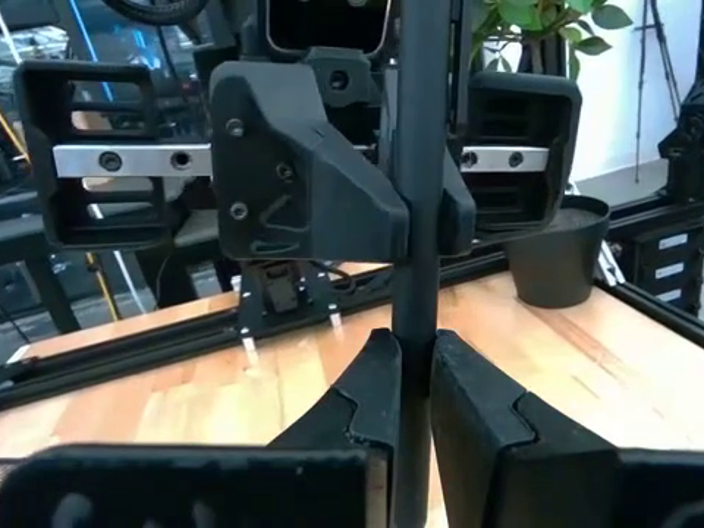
The surface at (x=30, y=68) closer than 6.2 cm to the lens?
(A) No
(B) Yes
A

Distance of the surface at (x=147, y=257) from camera < 40 cm?
(A) No
(B) Yes
A

Which one is closer to the lens, the surface at (x=657, y=63) or the surface at (x=641, y=238), in this image?
(A) the surface at (x=657, y=63)
(B) the surface at (x=641, y=238)
B

Along the viewing direction, how far away is the surface at (x=470, y=382)?
(A) 14.7 cm
(B) 28.6 cm
(C) 7.5 cm
C

Hey, which is nearer the camera, the surface at (x=486, y=118) or the surface at (x=198, y=341)?
(A) the surface at (x=486, y=118)
(B) the surface at (x=198, y=341)
A

Estimate how far the surface at (x=657, y=63) lies from the surface at (x=641, y=238) in the physical scene.
(A) 845.0 cm
(B) 194.7 cm
(C) 317.5 cm
(D) 518.0 cm
C

